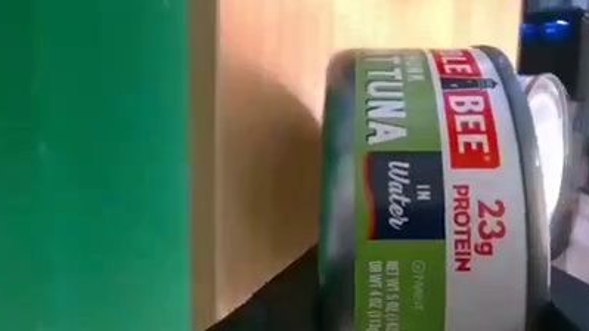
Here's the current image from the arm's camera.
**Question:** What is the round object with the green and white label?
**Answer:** It is a can of tuna.

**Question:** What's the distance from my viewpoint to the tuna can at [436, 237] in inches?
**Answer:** About 2.7 in.

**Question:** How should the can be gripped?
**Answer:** Firmly around its sides

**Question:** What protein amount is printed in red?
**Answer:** 23g

